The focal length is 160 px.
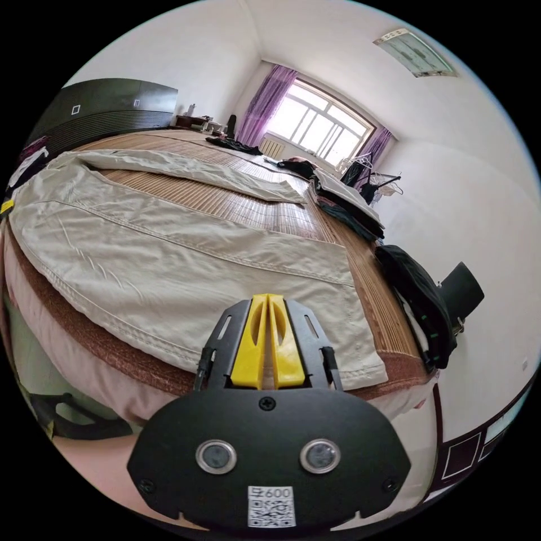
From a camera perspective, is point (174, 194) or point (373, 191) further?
point (373, 191)

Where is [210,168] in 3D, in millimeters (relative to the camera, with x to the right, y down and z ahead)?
(-204, -374, 451)

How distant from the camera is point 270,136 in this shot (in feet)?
9.338

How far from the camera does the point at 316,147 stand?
3.036m

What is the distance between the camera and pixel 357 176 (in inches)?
84.97

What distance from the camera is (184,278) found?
17.6cm

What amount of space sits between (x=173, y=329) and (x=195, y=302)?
40 mm

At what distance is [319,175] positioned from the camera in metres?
0.663

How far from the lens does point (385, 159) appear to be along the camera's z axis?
8.529 feet

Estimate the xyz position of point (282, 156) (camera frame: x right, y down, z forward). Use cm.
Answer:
(31.7, -290.4, 316.7)

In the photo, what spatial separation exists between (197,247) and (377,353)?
12.72 inches

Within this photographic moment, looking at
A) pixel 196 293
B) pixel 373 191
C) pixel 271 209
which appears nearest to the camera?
pixel 196 293

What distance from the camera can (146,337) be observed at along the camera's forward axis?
11.2cm

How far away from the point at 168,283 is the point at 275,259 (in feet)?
0.550

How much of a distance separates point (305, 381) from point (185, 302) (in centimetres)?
14.4

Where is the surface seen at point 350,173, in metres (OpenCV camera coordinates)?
(1.433, -1.839, 2.243)

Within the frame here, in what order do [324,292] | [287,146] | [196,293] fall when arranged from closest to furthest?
1. [196,293]
2. [324,292]
3. [287,146]

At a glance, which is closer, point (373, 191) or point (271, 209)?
point (271, 209)

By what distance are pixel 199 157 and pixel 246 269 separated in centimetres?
64.6

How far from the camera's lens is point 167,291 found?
0.154 meters

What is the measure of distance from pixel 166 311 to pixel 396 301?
0.533 m

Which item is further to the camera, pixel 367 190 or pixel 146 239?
pixel 367 190

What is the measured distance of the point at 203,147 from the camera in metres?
0.692
